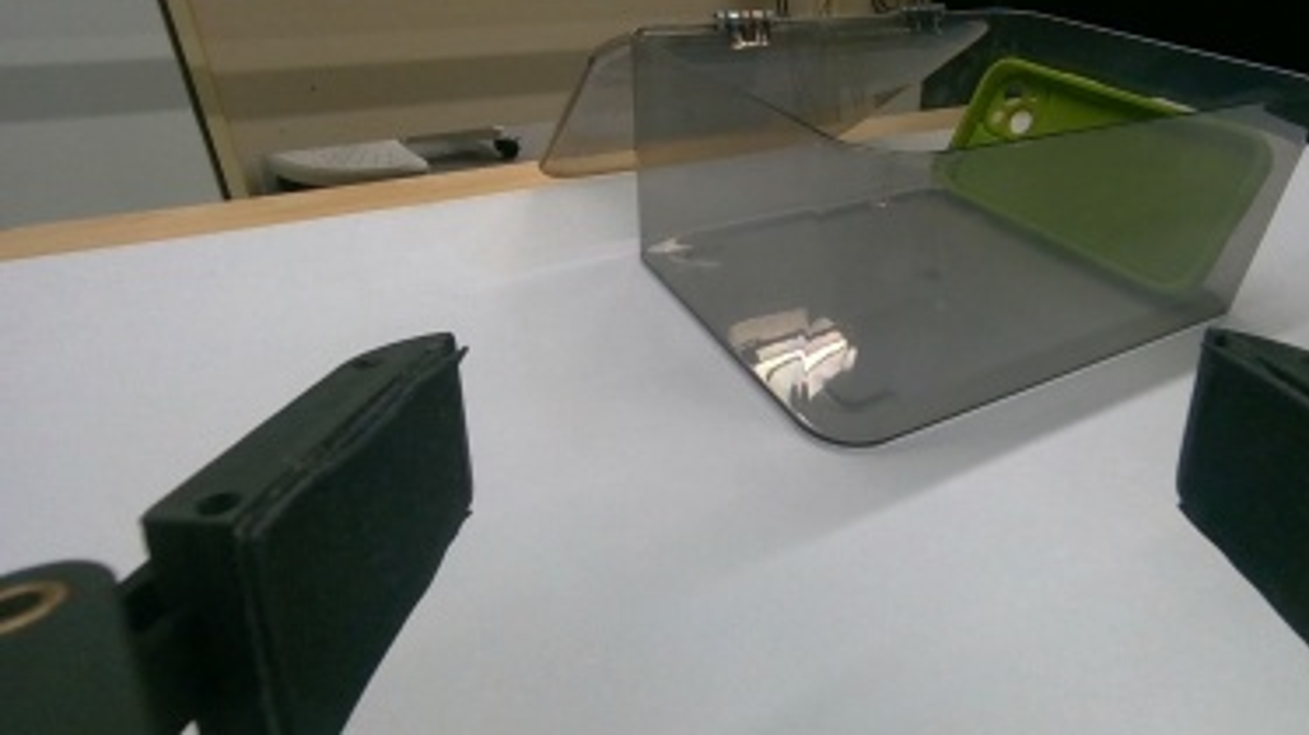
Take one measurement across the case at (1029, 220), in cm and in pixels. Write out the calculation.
True span ≈ 25.4 cm
Endpoints: (641, 234), (1270, 212)
Span in the image = sqrt((1270 - 641)^2 + (234 - 212)^2) = 629 px
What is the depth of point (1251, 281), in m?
0.359
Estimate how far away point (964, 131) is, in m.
0.418
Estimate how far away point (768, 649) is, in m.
0.179
